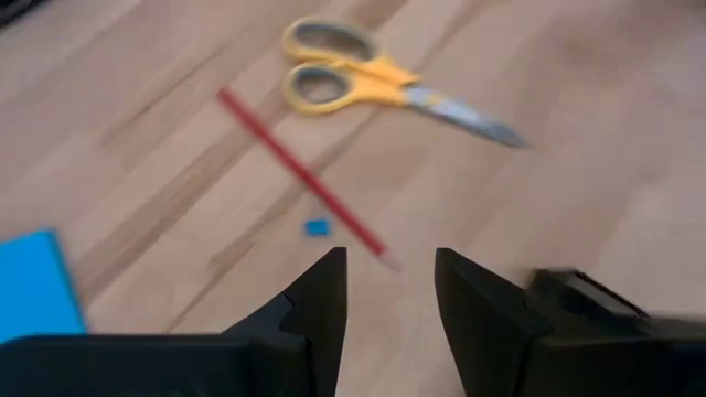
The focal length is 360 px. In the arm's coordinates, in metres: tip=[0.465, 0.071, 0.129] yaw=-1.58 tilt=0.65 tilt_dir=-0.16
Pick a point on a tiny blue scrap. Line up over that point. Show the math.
Tiny blue scrap: pixel (317, 227)
Where the gripper would land: (347, 284)
Gap right in the image: about -0.021 m
Gap up in the image: about 0.036 m
Image right, in the arm's axes = (cos(yaw), sin(yaw)) = (cos(-1.58), sin(-1.58)) = (-0.009, -1.000)
Image up, in the arm's axes = (-sin(yaw), cos(yaw)) = (1.000, -0.009)
Move = gap right * image right + gap up * image up = -0.021 * (-0.009, -1.000) + 0.036 * (1.000, -0.009) = (0.036, 0.021) m
Goal = tip + move = (0.465, 0.071) + (0.036, 0.021) = (0.501, 0.092) m
Length of the move = sqrt(0.036^2 + 0.021^2) = 0.042 m
Already lined up (within 0.02 m)? 0.042 >= 0.02, so no
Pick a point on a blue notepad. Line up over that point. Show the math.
Blue notepad: pixel (32, 280)
Where the gripper would land: (347, 284)
Gap right in the image: about -0.183 m
Gap up in the image: about -0.002 m
Image right, in the arm's axes = (cos(yaw), sin(yaw)) = (cos(-1.58), sin(-1.58)) = (-0.009, -1.000)
Image up, in the arm's axes = (-sin(yaw), cos(yaw)) = (1.000, -0.009)
Move = gap right * image right + gap up * image up = -0.183 * (-0.009, -1.000) + (-0.002) * (1.000, -0.009) = (0.000, 0.183) m
Goal = tip + move = (0.465, 0.071) + (0.000, 0.183) = (0.465, 0.254) m
Length of the move = sqrt(0.000^2 + 0.183^2) = 0.183 m
Already lined up (within 0.02 m)? 0.183 >= 0.02, so no
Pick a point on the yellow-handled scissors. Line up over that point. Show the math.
Yellow-handled scissors: pixel (375, 82)
Where the gripper would land: (347, 284)
Gap right in the image: about 0.017 m
Gap up in the image: about 0.141 m
Image right, in the arm's axes = (cos(yaw), sin(yaw)) = (cos(-1.58), sin(-1.58)) = (-0.009, -1.000)
Image up, in the arm's axes = (-sin(yaw), cos(yaw)) = (1.000, -0.009)
Move = gap right * image right + gap up * image up = 0.017 * (-0.009, -1.000) + 0.141 * (1.000, -0.009) = (0.141, -0.018) m
Goal = tip + move = (0.465, 0.071) + (0.141, -0.018) = (0.606, 0.053) m
Length of the move = sqrt(0.141^2 + (-0.018)^2) = 0.142 m
Already lined up (within 0.02 m)? 0.142 >= 0.02, so no
